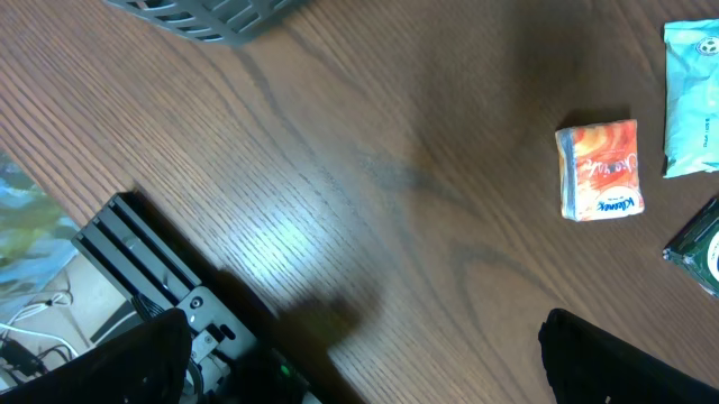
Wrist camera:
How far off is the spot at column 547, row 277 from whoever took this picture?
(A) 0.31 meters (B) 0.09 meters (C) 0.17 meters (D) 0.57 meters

A

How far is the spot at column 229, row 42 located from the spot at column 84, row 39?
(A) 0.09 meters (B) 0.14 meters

B

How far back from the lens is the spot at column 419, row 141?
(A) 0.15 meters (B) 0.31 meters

B

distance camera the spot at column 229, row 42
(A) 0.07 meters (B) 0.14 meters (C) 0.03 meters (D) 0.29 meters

D

